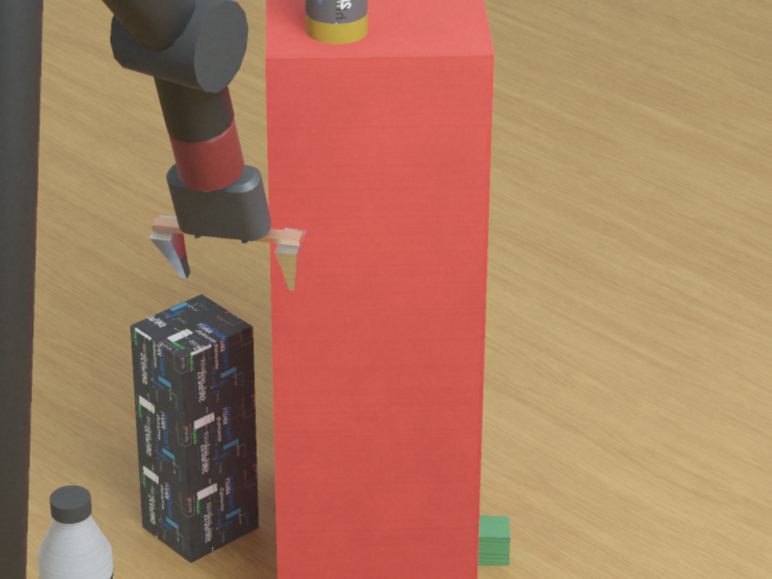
From the look of it, the bottle located at column 73, row 539 is 1.72 metres from the camera.
Measured in 3D, the distance from the bottle located at column 73, row 539 to the box located at column 196, row 426 is 0.18 metres.
The depth of the box located at column 196, row 426 is 1.86 metres.
The range from the camera to the block located at column 494, row 540 is 1.91 metres.
From the viewpoint of this photo, the spot at column 208, row 499 is 1.91 metres away.
Of the two, the spot at column 1, row 358 and the spot at column 701, row 78, the farther is the spot at column 701, row 78.
